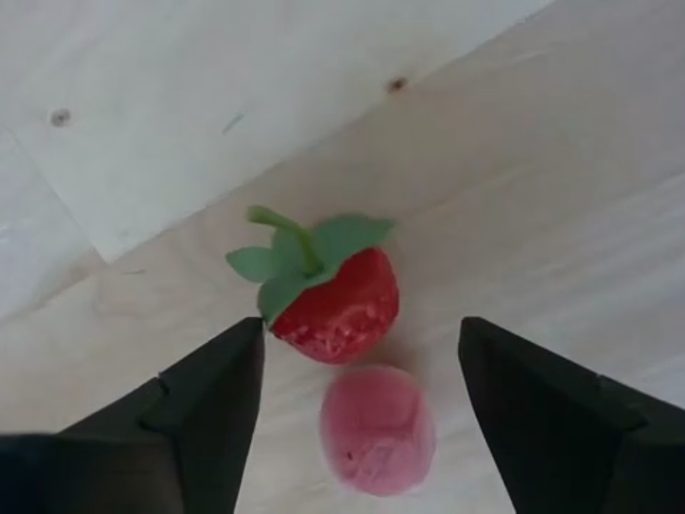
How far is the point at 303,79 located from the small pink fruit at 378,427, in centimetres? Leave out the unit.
8.5
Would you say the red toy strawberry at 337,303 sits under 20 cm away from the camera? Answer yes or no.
yes
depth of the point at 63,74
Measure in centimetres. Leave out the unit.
11.1
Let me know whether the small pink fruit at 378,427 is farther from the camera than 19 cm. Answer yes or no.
no
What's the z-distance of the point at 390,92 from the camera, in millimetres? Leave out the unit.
107
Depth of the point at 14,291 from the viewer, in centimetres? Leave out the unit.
13.4
